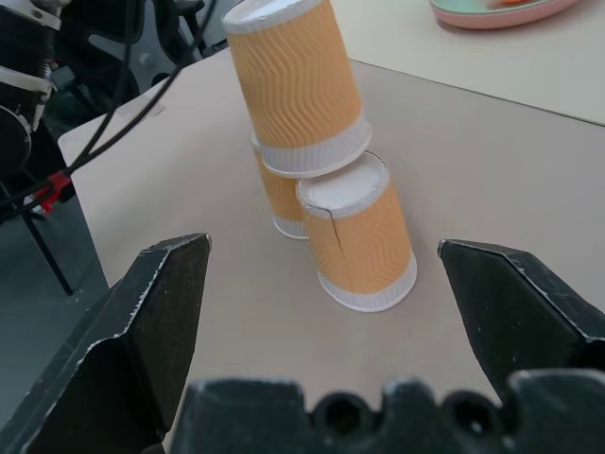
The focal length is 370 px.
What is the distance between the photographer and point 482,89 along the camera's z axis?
377 millimetres

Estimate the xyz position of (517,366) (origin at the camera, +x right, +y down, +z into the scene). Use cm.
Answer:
(4.2, 2.7, 7.1)

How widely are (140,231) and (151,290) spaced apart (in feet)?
1.10

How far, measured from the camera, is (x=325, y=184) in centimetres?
21.2

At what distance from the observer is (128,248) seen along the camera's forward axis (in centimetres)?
35.8

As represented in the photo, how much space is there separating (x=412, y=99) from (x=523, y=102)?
10.6cm

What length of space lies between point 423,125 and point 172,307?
13.66 inches

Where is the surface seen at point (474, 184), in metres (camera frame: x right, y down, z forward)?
(0.137, -0.033, 0.290)

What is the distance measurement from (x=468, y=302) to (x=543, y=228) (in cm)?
19.8

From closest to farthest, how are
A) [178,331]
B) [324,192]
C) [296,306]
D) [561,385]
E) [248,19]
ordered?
[561,385] < [178,331] < [248,19] < [324,192] < [296,306]

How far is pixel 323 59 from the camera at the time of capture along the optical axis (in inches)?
7.05

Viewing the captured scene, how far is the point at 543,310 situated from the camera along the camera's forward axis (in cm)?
6.4

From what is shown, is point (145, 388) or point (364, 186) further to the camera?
point (364, 186)

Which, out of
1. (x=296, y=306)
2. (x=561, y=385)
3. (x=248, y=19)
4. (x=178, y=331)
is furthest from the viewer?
(x=296, y=306)

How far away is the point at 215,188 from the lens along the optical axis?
390mm

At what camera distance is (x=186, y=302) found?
0.260 feet

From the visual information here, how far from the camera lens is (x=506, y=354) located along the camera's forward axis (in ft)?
0.24

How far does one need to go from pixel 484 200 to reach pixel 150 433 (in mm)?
273

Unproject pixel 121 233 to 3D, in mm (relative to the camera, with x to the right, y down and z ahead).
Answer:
(-179, 7, 380)

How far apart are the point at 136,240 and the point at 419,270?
26.4 centimetres

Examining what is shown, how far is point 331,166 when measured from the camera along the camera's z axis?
8.16 inches

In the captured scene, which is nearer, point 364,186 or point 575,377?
point 575,377

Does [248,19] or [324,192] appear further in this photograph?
[324,192]
